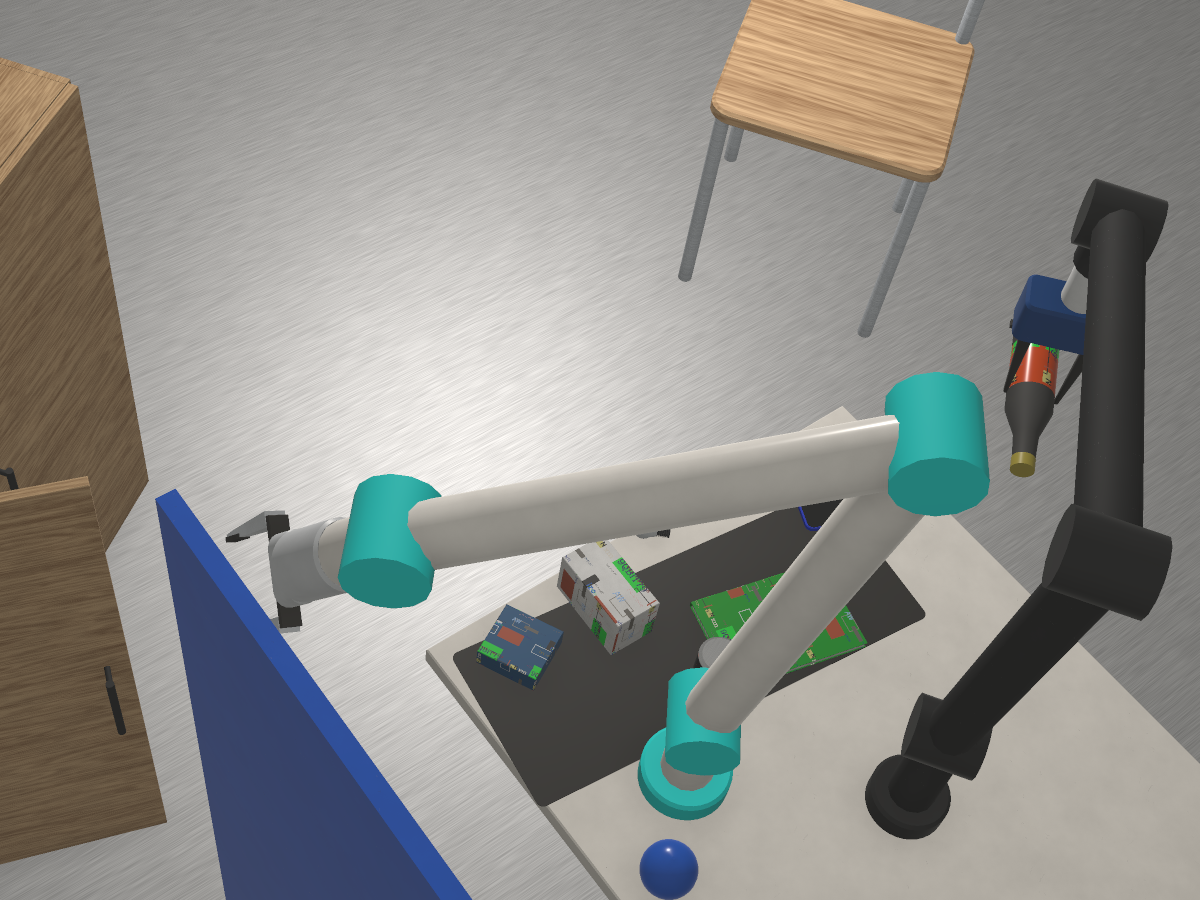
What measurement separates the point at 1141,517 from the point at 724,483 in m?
0.349

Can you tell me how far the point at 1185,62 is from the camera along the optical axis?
391.8cm

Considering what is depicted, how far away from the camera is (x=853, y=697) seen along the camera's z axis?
202.3cm

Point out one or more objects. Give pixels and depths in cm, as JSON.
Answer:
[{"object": "box", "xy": [519, 647], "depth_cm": 197.3}]

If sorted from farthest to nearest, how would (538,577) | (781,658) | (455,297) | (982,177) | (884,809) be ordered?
(982,177), (455,297), (538,577), (884,809), (781,658)

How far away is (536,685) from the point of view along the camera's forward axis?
6.477 ft

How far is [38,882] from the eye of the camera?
2.410 m

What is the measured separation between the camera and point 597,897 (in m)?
2.500

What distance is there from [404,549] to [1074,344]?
906 millimetres

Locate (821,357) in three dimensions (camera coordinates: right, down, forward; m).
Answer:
(0.440, -0.184, 3.213)

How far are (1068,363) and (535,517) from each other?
2139 mm

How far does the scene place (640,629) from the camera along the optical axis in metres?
2.012

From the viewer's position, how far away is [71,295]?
2.306 m

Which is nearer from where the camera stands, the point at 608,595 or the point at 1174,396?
the point at 608,595

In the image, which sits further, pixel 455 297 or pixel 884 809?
pixel 455 297

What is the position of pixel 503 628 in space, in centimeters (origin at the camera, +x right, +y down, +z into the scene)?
(-11.9, 21.9, 198.6)

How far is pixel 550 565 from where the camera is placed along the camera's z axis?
2.848 metres

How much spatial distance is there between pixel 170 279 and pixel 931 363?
1507mm
